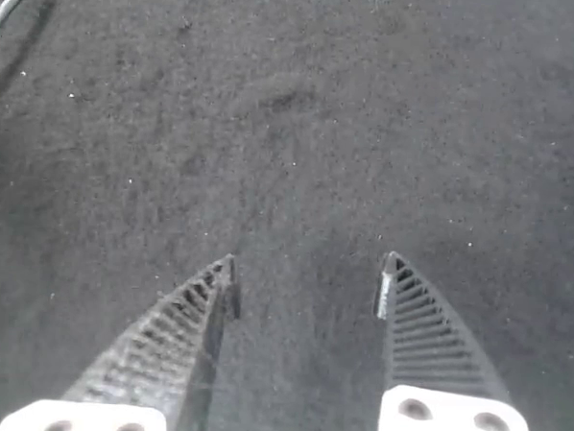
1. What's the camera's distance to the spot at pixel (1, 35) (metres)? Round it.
0.19
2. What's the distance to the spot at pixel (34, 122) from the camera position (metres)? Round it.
0.18
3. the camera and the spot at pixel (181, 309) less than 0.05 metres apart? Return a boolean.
false
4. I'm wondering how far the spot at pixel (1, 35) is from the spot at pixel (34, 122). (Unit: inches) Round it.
2
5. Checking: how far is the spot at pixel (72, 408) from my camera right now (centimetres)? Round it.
8
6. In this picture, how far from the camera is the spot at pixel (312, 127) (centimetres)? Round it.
17
